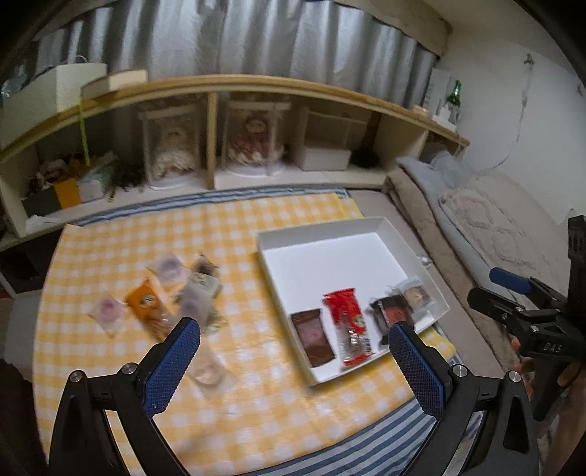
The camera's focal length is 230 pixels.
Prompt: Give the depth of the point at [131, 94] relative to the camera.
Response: 11.6 in

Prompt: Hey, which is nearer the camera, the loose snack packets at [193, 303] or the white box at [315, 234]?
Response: the loose snack packets

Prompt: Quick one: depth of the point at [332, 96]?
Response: 18.6 in

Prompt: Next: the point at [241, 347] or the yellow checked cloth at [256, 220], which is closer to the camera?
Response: the point at [241, 347]

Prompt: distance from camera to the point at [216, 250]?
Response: 16.7 in

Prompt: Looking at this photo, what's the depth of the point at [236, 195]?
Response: 21.1 in

